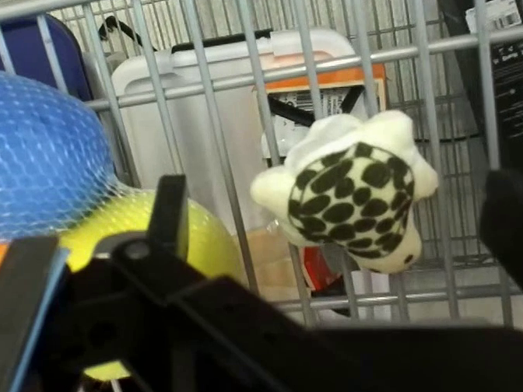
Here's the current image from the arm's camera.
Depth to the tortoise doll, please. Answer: The camera is 7.6 inches from the tortoise doll.
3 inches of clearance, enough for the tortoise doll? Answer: yes
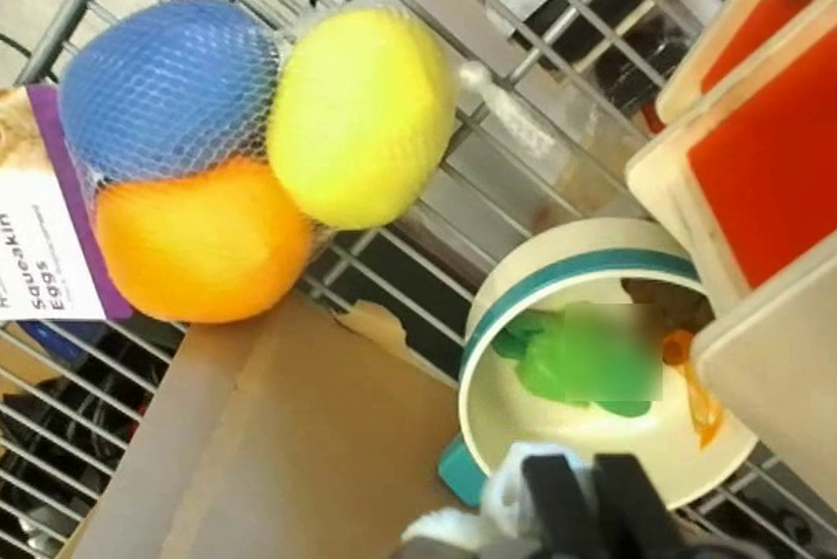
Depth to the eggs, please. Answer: The camera is 14.7 inches from the eggs.
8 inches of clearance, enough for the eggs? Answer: yes
